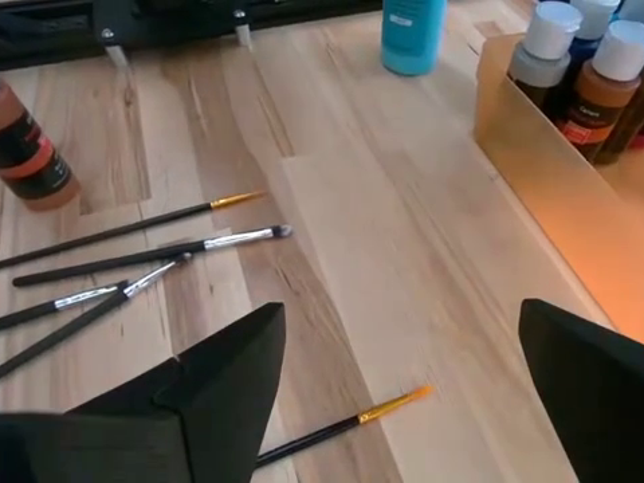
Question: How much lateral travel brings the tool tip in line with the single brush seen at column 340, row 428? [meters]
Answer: left: 0.025 meters

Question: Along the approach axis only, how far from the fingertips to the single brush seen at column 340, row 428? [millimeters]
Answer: 65 millimeters

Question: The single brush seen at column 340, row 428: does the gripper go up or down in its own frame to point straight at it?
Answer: down

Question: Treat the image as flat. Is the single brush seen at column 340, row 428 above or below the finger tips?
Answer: below

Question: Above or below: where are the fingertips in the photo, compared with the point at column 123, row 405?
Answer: above

